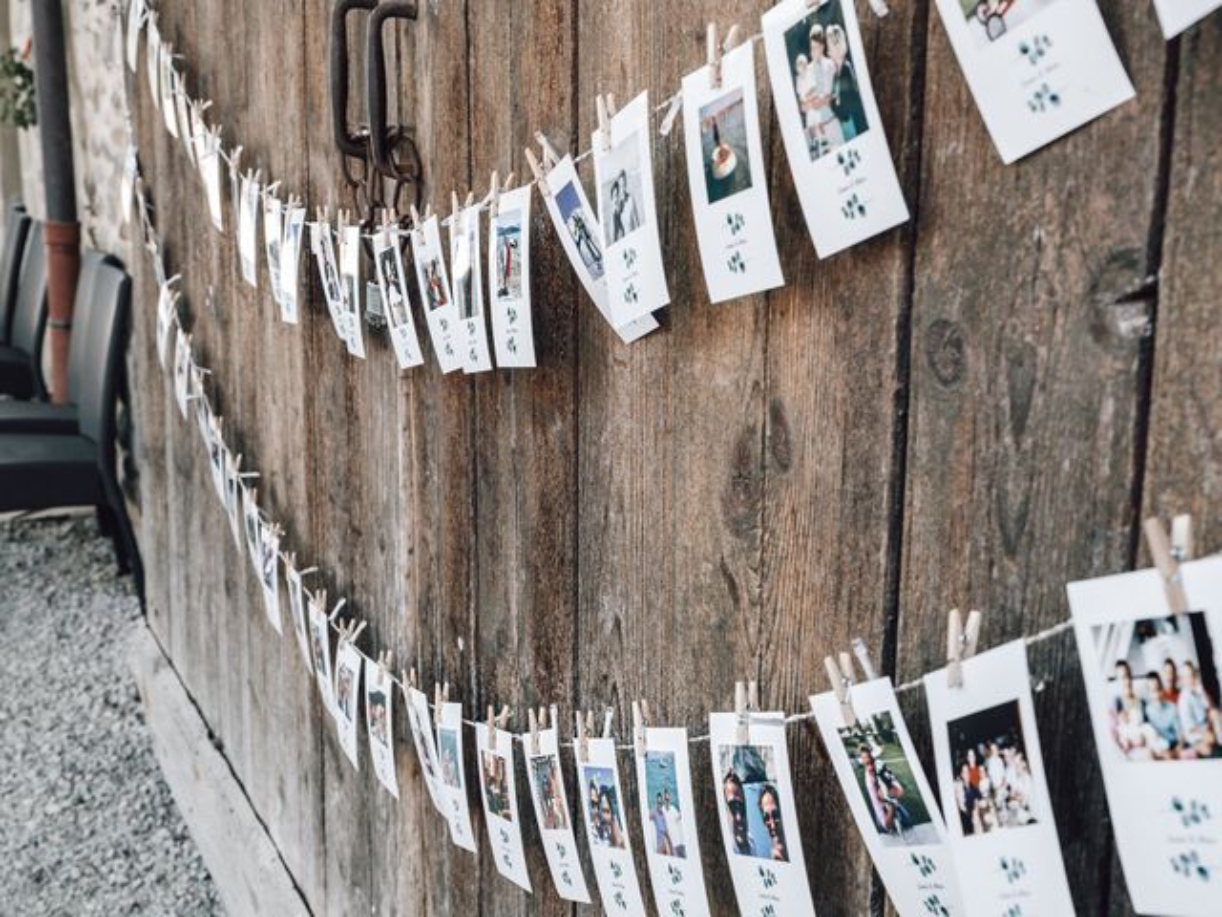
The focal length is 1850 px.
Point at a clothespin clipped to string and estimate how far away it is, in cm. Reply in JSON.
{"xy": [1171, 556], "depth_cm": 82.2}
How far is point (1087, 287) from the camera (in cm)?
89.3
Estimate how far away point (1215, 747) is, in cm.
80.9
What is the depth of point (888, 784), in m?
0.998
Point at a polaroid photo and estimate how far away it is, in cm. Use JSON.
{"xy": [730, 178], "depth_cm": 105.2}
